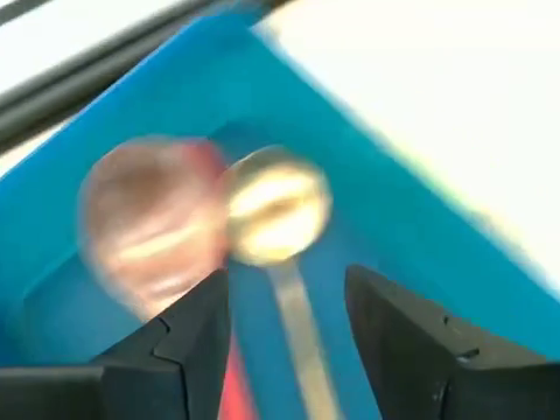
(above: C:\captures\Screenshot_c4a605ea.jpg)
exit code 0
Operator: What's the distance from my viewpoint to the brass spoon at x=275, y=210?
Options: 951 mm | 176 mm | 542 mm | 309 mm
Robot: 176 mm
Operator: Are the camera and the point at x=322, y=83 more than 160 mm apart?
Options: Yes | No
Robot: Yes
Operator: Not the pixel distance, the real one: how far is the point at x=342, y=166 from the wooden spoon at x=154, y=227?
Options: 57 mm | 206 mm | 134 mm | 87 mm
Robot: 87 mm
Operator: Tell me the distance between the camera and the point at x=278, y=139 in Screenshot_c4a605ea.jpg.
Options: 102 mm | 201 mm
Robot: 201 mm
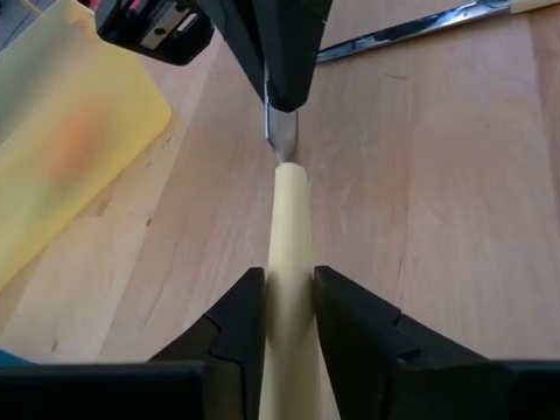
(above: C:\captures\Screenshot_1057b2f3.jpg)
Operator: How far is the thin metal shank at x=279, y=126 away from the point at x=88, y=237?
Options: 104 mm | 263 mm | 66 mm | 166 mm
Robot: 166 mm
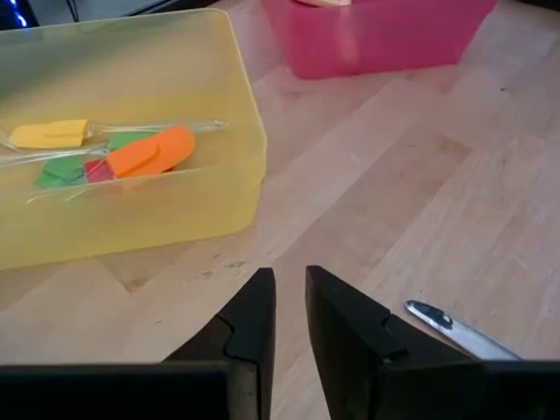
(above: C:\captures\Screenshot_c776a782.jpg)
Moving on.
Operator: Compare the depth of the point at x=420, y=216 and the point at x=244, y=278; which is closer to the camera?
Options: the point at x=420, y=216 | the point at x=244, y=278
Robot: the point at x=244, y=278
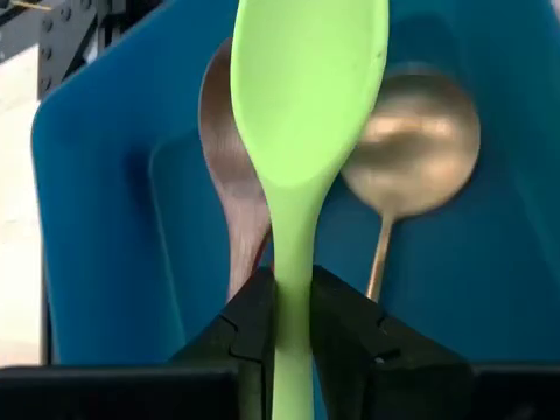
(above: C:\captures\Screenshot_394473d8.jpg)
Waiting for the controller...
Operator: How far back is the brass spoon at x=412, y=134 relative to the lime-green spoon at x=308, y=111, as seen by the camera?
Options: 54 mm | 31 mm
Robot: 54 mm
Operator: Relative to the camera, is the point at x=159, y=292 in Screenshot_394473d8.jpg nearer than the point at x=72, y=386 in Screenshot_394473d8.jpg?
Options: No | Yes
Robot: No
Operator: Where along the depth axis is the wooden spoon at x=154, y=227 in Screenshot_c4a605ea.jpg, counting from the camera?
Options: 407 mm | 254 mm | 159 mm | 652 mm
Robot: 159 mm
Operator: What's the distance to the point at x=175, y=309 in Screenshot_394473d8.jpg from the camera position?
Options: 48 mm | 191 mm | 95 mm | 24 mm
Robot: 191 mm
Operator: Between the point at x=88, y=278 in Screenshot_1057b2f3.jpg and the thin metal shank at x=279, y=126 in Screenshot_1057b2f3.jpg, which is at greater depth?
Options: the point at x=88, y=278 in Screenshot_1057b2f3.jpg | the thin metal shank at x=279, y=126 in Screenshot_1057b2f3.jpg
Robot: the point at x=88, y=278 in Screenshot_1057b2f3.jpg
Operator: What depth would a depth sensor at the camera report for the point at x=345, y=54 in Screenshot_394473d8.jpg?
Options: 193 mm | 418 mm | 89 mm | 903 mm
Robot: 89 mm
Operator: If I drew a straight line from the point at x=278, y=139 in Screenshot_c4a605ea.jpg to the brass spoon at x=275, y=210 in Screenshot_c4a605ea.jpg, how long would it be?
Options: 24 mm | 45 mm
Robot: 45 mm
